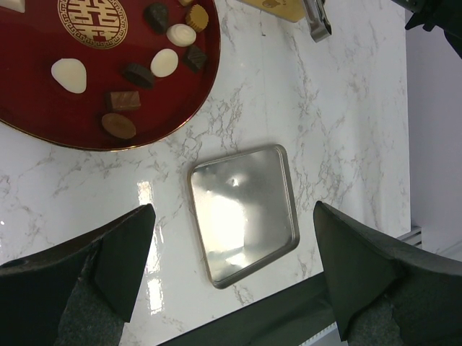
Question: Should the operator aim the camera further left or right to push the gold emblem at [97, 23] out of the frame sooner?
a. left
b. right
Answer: b

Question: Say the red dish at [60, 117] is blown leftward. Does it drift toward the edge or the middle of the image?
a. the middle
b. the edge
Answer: b

